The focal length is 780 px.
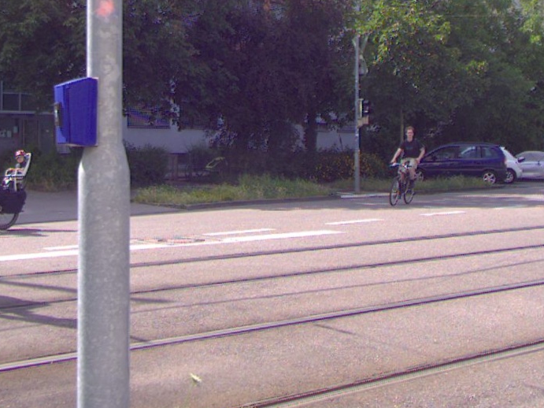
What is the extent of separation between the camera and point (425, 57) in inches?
1093

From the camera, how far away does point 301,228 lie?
495 inches

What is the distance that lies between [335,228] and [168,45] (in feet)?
49.1

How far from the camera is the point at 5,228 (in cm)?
1255

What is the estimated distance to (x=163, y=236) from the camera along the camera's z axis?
11.4m

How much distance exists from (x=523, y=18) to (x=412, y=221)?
32.3 metres

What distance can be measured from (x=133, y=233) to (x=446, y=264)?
491 centimetres

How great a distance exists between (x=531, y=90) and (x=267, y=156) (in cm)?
1829

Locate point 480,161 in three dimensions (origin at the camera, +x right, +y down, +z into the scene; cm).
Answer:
(811, -166, 3156)

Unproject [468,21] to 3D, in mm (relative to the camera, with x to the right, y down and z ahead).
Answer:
(10612, -9579, 42725)

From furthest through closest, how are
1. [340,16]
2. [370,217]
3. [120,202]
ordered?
1. [340,16]
2. [120,202]
3. [370,217]

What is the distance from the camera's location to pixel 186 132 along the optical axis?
44.2 meters

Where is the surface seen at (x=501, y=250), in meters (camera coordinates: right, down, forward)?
(2.81, 0.54, 10.12)

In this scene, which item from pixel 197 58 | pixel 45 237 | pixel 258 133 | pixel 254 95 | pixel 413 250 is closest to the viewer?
pixel 413 250

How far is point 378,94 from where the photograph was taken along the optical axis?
92.7 ft

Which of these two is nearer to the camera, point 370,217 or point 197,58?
point 370,217

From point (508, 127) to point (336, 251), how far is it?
115 ft

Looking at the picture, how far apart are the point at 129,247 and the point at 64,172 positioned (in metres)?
7.66

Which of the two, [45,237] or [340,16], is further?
[340,16]

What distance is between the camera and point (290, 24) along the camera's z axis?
97.8ft

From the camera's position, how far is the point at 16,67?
22262 millimetres

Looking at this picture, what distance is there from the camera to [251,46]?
29.8 meters
